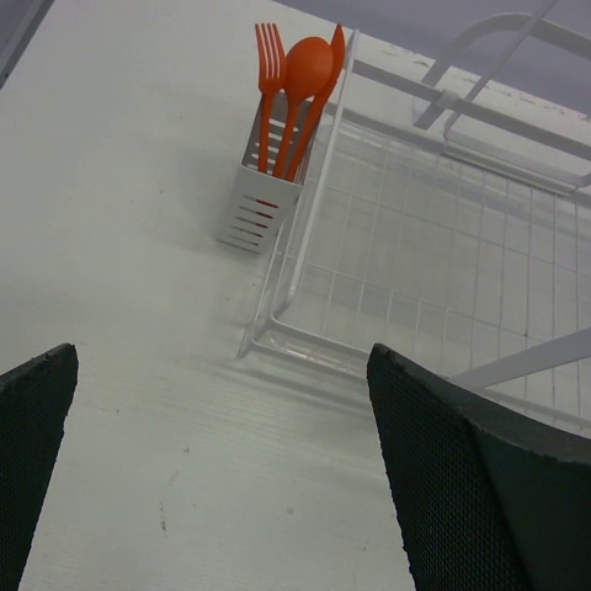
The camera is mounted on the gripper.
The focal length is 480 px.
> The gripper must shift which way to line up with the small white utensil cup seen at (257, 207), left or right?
Right
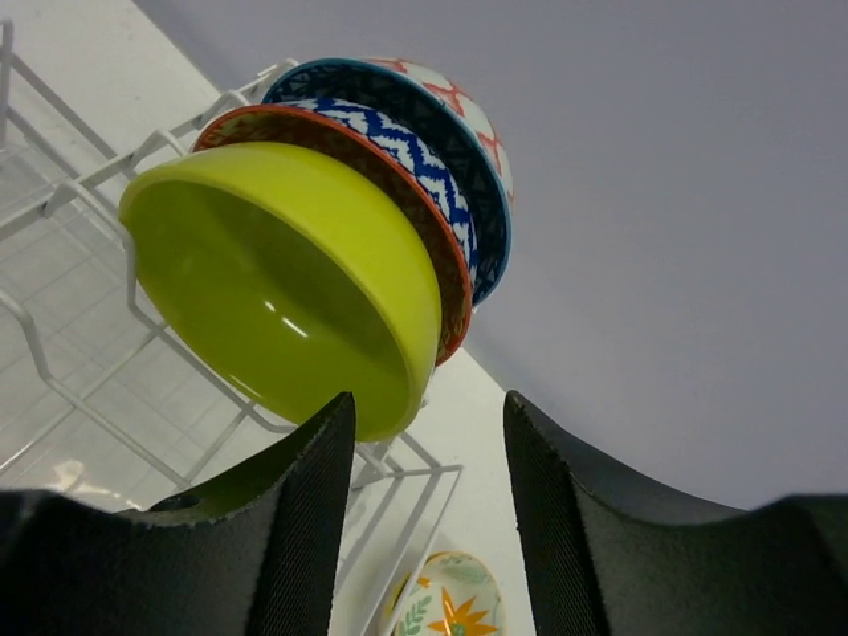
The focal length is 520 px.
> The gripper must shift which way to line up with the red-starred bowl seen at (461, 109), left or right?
Right
